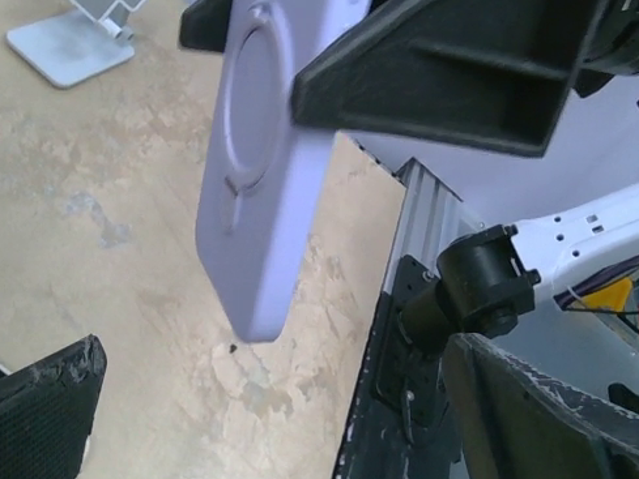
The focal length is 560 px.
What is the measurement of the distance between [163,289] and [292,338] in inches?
4.80

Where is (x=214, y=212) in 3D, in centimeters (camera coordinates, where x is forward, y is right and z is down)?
(20.5, -3.8, -1.0)

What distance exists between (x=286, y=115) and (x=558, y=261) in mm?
389

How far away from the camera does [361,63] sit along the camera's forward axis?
0.14 m

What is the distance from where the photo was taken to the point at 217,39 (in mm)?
198

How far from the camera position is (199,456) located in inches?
15.12

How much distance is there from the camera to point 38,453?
110mm

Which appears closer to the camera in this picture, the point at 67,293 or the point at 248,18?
the point at 248,18

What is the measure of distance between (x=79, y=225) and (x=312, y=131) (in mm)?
329

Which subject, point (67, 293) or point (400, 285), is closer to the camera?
point (67, 293)

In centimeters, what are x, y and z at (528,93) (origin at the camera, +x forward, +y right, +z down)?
(16.4, 6.1, -4.2)

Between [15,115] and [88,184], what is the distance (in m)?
0.08

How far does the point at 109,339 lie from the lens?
0.39 meters

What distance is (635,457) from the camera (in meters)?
0.07

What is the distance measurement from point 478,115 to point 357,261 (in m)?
0.45

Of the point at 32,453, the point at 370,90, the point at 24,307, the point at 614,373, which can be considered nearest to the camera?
the point at 32,453

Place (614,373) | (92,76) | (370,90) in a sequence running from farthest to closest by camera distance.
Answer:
(614,373), (92,76), (370,90)

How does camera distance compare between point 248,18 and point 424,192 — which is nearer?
point 248,18

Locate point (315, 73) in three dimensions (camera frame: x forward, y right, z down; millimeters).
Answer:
(137, -1, -40)

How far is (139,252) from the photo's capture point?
445mm

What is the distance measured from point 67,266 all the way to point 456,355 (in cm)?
33.6

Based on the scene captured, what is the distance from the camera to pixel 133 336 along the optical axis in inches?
15.86

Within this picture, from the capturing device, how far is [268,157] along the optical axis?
0.16 m
